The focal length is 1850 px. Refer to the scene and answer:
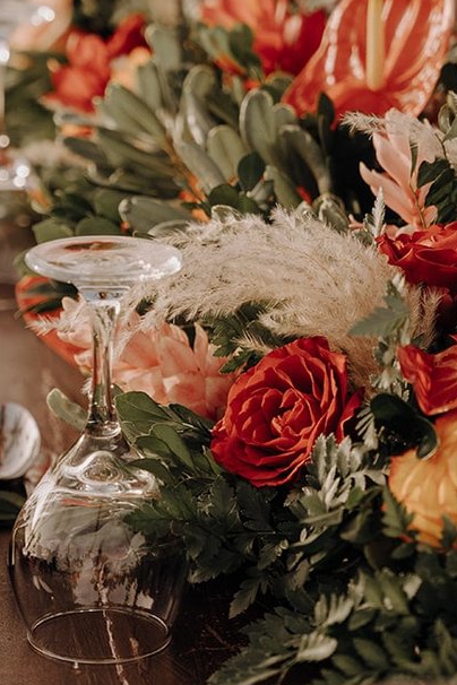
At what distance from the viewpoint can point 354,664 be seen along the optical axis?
0.93 m

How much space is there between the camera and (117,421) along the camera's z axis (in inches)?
40.7

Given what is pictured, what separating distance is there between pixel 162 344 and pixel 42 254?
165mm

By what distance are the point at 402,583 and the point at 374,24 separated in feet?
1.69

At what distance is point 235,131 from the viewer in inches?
52.3

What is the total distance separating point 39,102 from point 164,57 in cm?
37

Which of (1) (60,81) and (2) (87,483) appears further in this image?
(1) (60,81)

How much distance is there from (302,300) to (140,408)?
0.12 m

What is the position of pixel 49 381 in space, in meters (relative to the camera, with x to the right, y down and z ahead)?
(-0.14, 0.03, 1.41)

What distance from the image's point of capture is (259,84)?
57.6 inches

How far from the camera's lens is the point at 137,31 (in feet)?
5.88

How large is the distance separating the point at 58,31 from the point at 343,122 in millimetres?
724

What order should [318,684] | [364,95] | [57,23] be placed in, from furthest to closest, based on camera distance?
1. [57,23]
2. [364,95]
3. [318,684]

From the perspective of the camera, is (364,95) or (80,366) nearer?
(80,366)

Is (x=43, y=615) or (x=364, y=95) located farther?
(x=364, y=95)

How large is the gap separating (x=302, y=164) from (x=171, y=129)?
0.69 ft

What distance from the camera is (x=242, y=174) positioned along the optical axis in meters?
1.25

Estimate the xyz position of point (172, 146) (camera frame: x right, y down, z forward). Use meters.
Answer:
(-0.04, -0.15, 1.45)

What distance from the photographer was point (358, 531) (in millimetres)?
949

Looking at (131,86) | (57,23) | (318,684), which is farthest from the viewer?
(57,23)

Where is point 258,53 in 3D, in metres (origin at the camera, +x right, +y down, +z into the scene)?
(0.02, -0.23, 1.49)

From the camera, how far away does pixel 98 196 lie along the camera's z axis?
1405mm

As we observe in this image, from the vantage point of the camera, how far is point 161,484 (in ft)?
3.37
